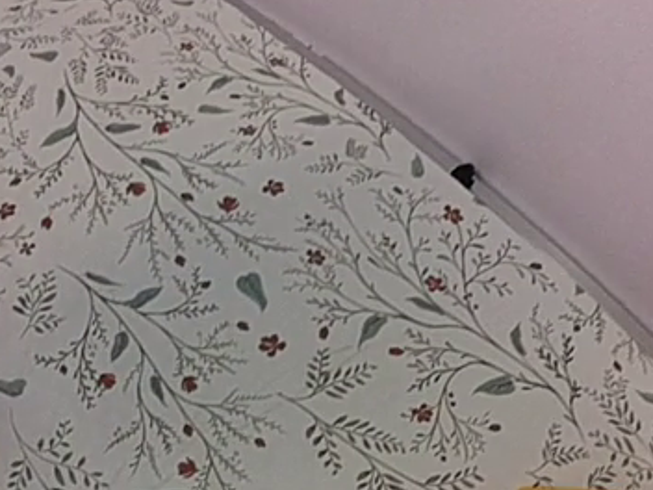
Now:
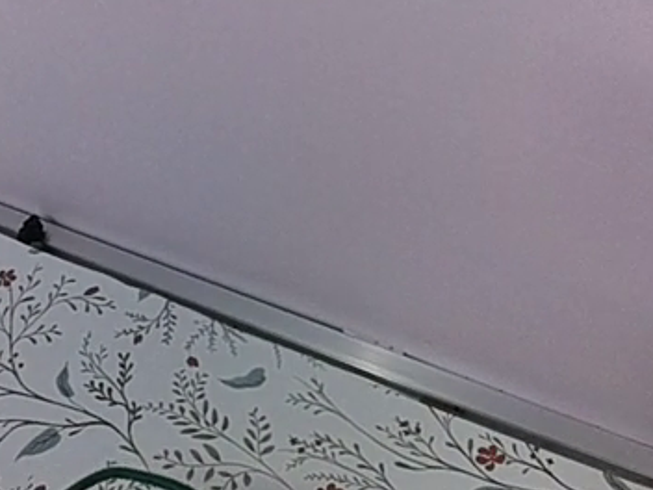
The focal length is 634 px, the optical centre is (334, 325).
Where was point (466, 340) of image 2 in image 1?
out of view
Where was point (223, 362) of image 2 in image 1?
[638, 376]
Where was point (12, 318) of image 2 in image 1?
[463, 257]
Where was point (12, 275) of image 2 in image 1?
[458, 215]
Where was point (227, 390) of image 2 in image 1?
[640, 400]
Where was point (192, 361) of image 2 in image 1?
[616, 365]
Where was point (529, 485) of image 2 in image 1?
out of view
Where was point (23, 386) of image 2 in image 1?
[479, 328]
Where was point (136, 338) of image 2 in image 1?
[575, 327]
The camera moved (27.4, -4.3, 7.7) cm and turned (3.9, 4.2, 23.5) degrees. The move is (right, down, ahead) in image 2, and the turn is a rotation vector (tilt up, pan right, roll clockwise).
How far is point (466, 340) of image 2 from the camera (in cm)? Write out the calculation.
In image 1: out of view, so can't triangulate
Depth ≈ 37.1 cm
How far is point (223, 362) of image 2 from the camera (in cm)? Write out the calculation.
In image 1: (638, 376)
Lens distortion: too large to triangulate
Depth ≈ 39.0 cm
